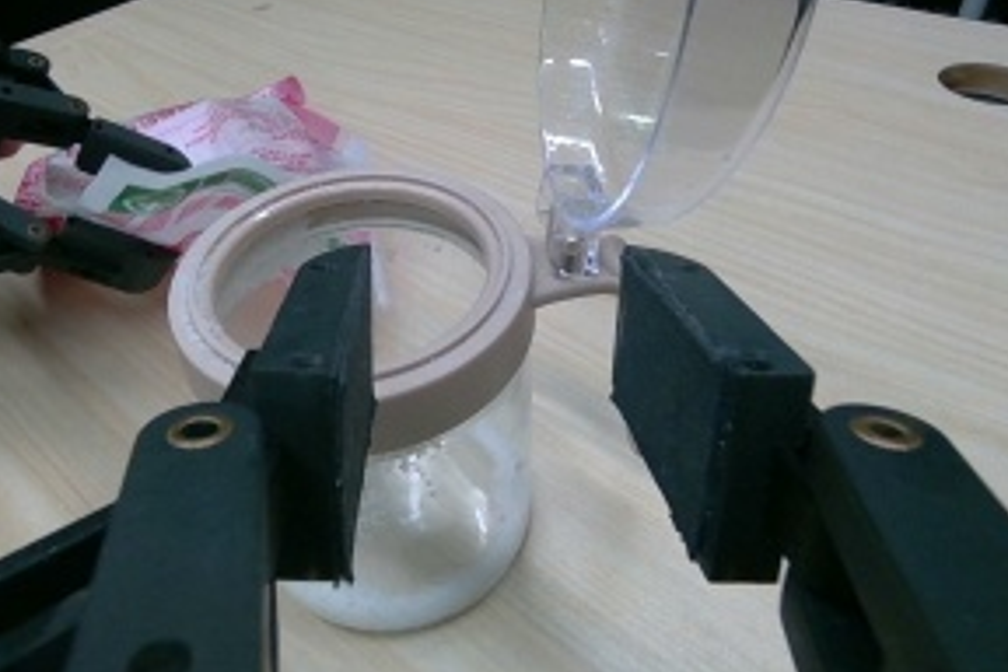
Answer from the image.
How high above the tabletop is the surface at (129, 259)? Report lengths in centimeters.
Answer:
3.8
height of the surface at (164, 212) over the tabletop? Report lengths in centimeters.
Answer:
4.1
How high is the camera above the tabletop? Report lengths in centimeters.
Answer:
19.7
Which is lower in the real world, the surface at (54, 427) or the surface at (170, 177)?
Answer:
surface at (54, 427)
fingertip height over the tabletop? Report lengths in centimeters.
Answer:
12.1
